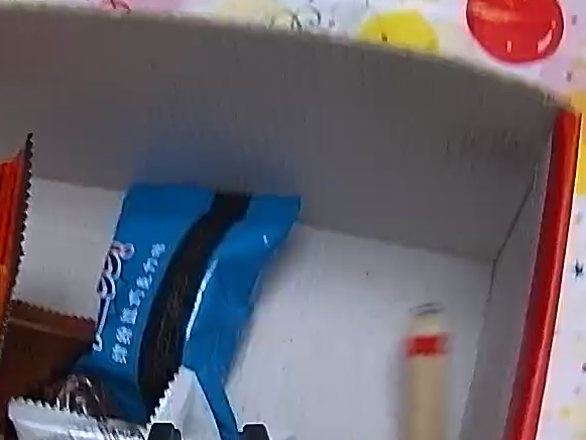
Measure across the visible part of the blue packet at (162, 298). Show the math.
True span ~ 5.2 cm
Endpoints: (99, 282), (247, 321)
Span in pixels = sqrt((247 - 99)**2 + (321 - 282)**2) = 153 px
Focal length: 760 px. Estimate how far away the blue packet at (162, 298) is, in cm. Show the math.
Depth = focal length * true span / span in pixels = 760 * 5.2 / 153 = 25.8 cm
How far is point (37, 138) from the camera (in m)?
0.275
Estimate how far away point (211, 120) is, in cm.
23.2
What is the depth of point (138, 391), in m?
0.241
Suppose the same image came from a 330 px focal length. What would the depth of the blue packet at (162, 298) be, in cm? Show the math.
Depth = focal length * true span / span in pixels = 330 * 5.2 / 153 = 11.2 cm
